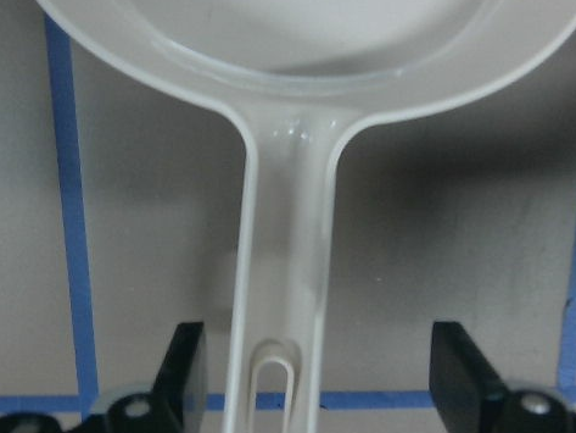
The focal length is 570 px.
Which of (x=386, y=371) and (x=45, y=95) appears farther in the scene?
(x=386, y=371)

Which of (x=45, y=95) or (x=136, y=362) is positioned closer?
(x=45, y=95)

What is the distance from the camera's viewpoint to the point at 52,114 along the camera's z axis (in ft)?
0.809

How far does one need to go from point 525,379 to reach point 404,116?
17.2 cm

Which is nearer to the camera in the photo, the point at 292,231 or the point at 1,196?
the point at 292,231

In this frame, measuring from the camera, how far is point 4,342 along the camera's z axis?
27.2 cm

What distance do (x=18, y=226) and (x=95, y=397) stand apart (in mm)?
92

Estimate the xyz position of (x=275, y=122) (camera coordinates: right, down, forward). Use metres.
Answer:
(-0.004, -0.030, 0.185)

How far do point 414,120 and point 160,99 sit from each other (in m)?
0.113

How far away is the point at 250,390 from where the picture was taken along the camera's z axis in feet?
0.598

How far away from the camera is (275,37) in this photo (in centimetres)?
24.0

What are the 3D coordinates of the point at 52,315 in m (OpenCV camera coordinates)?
(-0.111, 0.047, 0.269)

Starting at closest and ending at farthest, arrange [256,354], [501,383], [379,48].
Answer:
[501,383], [256,354], [379,48]

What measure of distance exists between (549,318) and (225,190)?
17.0 cm

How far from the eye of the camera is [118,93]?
9.68 inches

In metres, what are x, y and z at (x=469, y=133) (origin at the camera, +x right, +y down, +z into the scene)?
(0.082, -0.037, 0.257)

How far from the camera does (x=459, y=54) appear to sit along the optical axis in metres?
0.229

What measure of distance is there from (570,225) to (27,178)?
0.251m

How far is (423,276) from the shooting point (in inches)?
10.74

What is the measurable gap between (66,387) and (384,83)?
0.679 feet

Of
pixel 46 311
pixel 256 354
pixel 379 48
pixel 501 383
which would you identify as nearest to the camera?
pixel 501 383

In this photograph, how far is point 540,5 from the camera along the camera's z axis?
0.212 m

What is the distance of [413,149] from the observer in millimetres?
257
